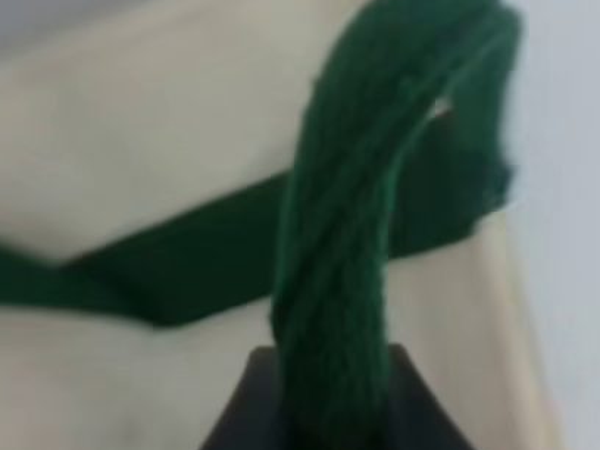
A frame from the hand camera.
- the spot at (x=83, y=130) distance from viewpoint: 36.6 cm.
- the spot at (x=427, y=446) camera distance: 9.4 cm.
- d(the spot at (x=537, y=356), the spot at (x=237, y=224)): 13.6 cm.
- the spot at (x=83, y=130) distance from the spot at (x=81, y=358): 9.3 cm.
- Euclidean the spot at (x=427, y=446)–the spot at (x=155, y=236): 28.2 cm.
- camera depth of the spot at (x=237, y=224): 36.7 cm.
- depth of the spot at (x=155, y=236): 36.6 cm.
